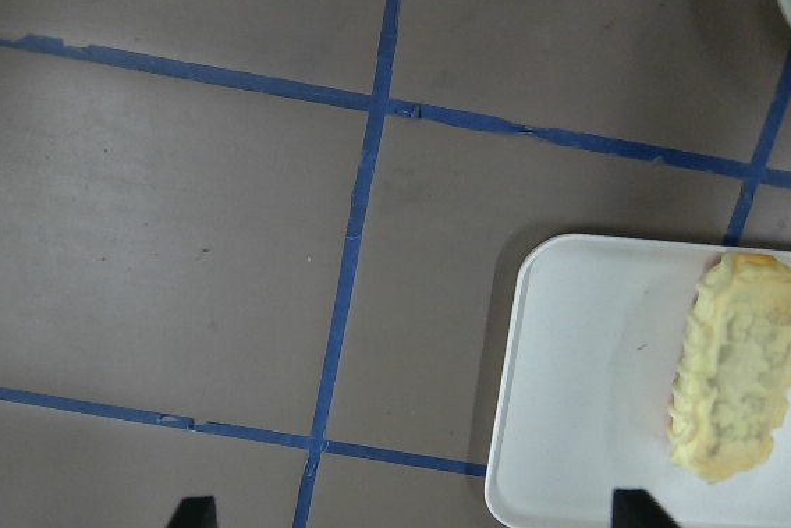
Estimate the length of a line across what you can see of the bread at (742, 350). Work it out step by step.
Actual size ≈ 14.9 cm
Edge pixels: (715, 481), (762, 256)
Apparent size = √((762 − 715)² + (481 − 256)²) = 230 px
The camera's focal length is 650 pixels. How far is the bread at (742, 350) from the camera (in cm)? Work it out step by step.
Distance = focal length × actual size ÷ apparent size = 650 × 14.9 ÷ 230 = 42.1 cm
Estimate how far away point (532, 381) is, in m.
0.441
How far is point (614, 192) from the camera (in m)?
0.404
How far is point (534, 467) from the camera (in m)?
0.461
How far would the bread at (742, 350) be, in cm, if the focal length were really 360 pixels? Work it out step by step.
Distance = focal length × actual size ÷ apparent size = 360 × 14.9 ÷ 230 = 23.3 cm
